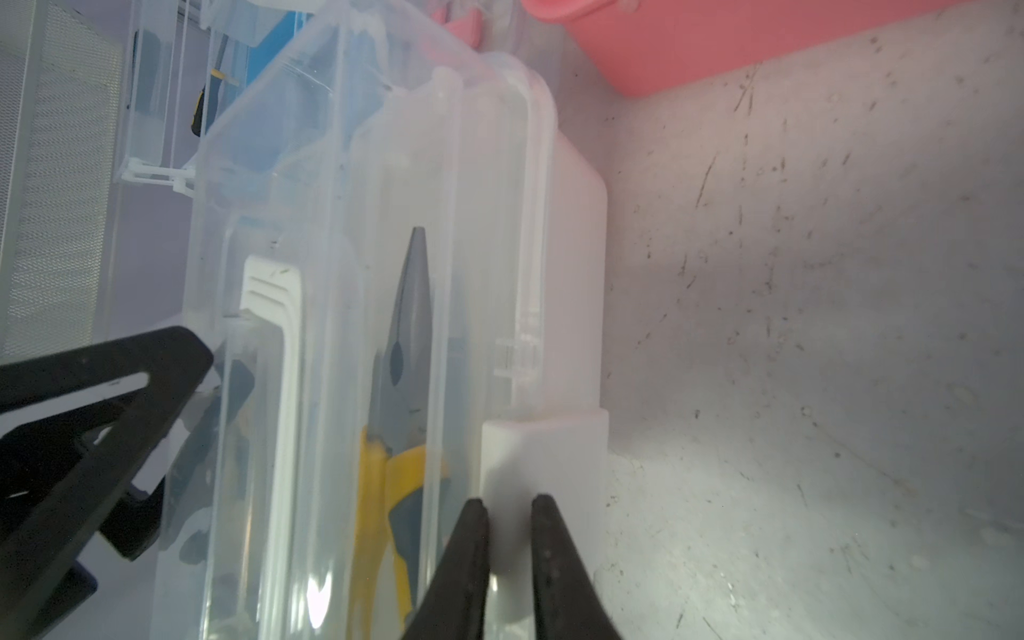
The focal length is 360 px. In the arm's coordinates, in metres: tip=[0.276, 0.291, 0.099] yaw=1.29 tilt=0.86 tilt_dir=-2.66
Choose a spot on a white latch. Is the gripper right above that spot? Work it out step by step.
White latch: at (546, 454)
Spot straight below the gripper: (629, 455)
Gap right in the picture: about 0.008 m (measured in the arm's xy plane; from this camera angle, the point appears left of the landing spot)
Gap up in the picture: about 0.016 m
Picture right, in the arm's axes = (cos(yaw), sin(yaw)) = (cos(1.29), sin(1.29)) = (0.277, 0.961)
Picture up, in the arm's axes = (-sin(yaw), cos(yaw)) = (-0.961, 0.277)
Move = gap right * picture right + gap up * picture up = 0.008 * (0.277, 0.961) + 0.016 * (-0.961, 0.277) = (-0.013, 0.012) m
Goal = tip + move = (0.276, 0.291) + (-0.013, 0.012) = (0.263, 0.303) m
Distance to move = sqrt((-0.013)^2 + 0.012^2) = 0.018 m
Lined up (within 0.02 m)? 0.018 < 0.02, so yes
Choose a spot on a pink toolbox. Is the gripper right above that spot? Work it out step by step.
Pink toolbox: at (693, 44)
Spot straight below the gripper: (629, 455)
Gap right in the picture: about 0.040 m
Gap up in the picture: about 0.147 m
Picture right, in the arm's axes = (cos(yaw), sin(yaw)) = (cos(1.29), sin(1.29)) = (0.277, 0.961)
Picture up, in the arm's axes = (-sin(yaw), cos(yaw)) = (-0.961, 0.277)
Move = gap right * picture right + gap up * picture up = 0.040 * (0.277, 0.961) + 0.147 * (-0.961, 0.277) = (-0.130, 0.079) m
Goal = tip + move = (0.276, 0.291) + (-0.130, 0.079) = (0.146, 0.370) m
Distance to move = sqrt((-0.130)^2 + 0.079^2) = 0.152 m
Lined up (within 0.02 m)? 0.152 >= 0.02, so no
